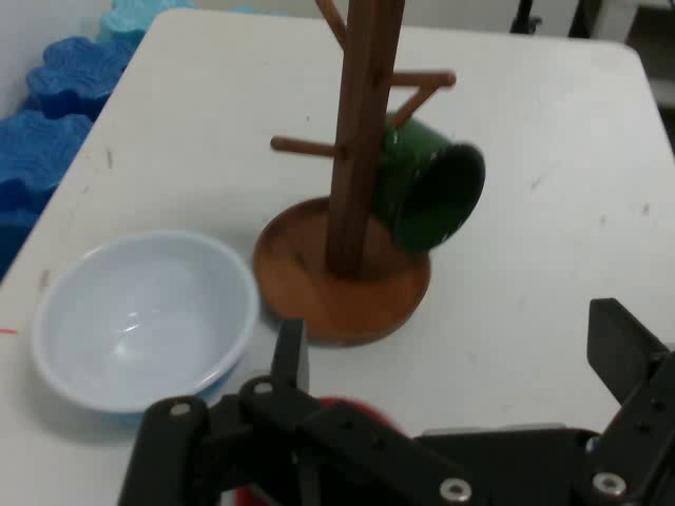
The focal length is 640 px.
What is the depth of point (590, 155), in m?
0.672
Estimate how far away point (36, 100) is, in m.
0.836
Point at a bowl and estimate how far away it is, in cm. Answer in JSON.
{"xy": [142, 322], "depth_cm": 46.5}
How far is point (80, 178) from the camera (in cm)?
58.9
